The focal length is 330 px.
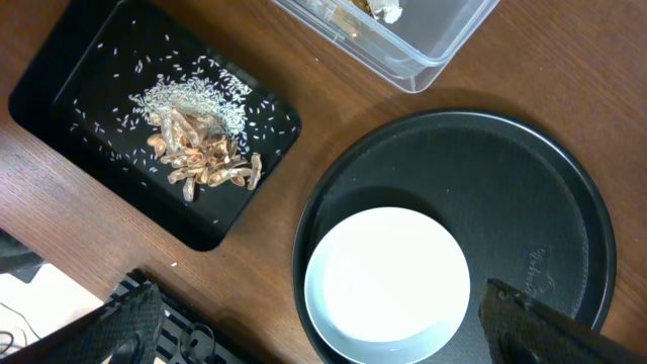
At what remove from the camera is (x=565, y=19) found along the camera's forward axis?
37.1 centimetres

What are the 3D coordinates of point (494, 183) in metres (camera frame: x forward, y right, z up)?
(0.381, 0.198, -0.001)

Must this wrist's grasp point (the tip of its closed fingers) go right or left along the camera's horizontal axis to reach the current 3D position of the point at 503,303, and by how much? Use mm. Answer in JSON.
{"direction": "right", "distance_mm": 47}

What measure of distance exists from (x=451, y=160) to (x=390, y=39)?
0.17m

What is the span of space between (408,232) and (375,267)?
0.06 metres

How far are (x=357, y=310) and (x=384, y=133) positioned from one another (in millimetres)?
211

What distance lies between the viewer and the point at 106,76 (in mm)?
377

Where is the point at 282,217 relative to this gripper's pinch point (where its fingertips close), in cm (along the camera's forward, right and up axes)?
(29.4, -5.0, -0.8)

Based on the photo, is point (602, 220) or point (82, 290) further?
point (82, 290)

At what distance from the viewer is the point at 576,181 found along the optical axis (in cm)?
36.8

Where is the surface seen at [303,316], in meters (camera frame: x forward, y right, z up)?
(0.378, -0.025, -0.154)

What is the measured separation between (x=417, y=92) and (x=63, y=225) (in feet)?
1.47

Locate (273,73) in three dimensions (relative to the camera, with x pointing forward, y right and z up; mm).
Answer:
(377, -60, 126)

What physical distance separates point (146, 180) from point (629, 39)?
0.58 m

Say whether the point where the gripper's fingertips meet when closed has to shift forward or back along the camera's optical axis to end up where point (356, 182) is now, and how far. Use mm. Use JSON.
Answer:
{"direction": "forward", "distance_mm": 288}

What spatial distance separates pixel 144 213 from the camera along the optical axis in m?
0.36

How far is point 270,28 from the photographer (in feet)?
1.23

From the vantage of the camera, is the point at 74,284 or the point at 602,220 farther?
the point at 74,284

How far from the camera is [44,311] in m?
0.40

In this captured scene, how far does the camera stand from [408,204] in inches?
15.12

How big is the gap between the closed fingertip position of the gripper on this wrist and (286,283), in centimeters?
31.5

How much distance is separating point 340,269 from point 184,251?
0.617 feet

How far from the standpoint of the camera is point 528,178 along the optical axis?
37.9cm

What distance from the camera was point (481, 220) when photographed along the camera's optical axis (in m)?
0.38
